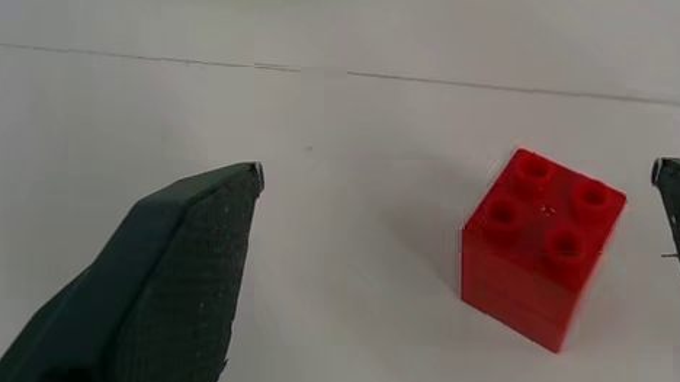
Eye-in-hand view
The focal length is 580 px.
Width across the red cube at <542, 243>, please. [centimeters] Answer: Somewhere near 3.2 centimeters.
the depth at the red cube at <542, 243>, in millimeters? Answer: Approximately 137 millimeters.
